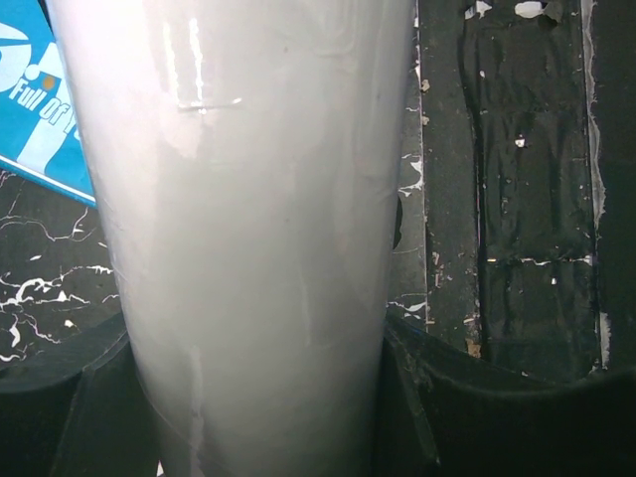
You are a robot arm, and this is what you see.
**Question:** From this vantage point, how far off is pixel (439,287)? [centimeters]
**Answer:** 29cm

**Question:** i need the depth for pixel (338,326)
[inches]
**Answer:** 3in

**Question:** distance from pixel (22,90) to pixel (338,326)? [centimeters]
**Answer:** 36cm

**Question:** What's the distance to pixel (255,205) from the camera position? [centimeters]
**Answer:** 7cm

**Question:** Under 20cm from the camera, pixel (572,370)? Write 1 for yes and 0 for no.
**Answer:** 1

